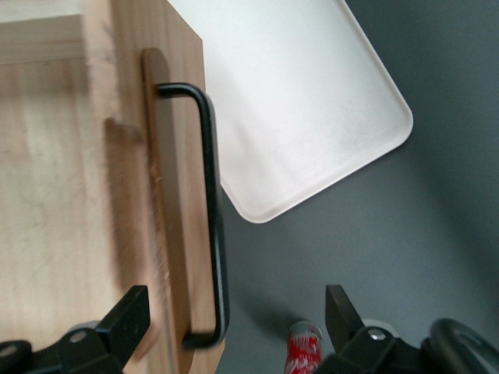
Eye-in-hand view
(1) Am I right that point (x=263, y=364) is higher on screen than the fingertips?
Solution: No.
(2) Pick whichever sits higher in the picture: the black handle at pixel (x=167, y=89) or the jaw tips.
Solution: In the picture, the black handle at pixel (x=167, y=89) appears higher than the jaw tips.
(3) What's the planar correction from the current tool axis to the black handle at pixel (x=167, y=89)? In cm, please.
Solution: It's 4.1 cm to the left and 10.7 cm up.
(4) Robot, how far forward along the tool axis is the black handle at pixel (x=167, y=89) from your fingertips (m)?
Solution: Around 0.035 m to go.
